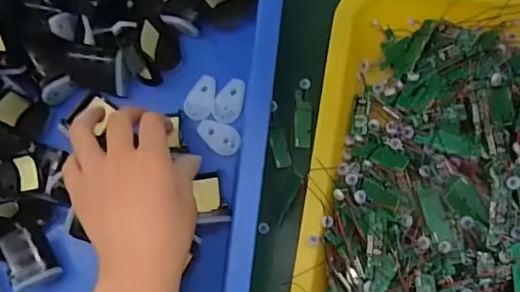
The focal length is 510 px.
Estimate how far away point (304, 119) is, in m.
0.39
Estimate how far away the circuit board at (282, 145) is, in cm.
39.1
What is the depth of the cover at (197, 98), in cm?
39.8
